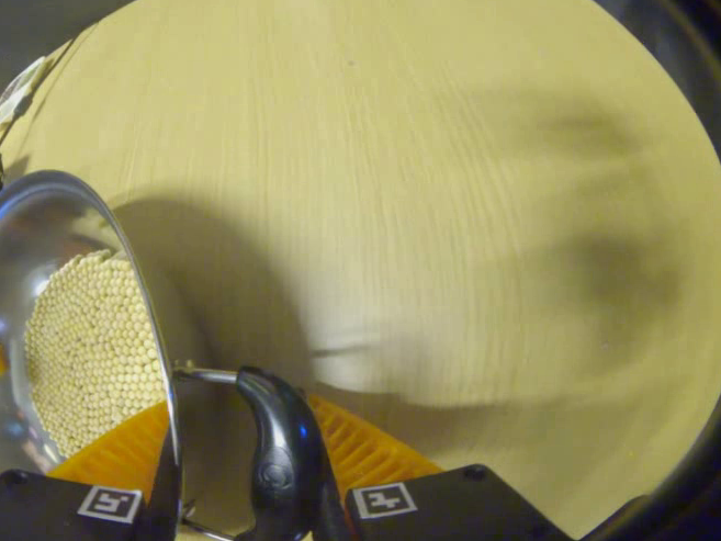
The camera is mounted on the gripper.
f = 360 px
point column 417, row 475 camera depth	9 cm
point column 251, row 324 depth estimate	17 cm
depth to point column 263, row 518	8 cm
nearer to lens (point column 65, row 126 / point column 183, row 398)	point column 183, row 398
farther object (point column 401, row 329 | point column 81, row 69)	point column 81, row 69
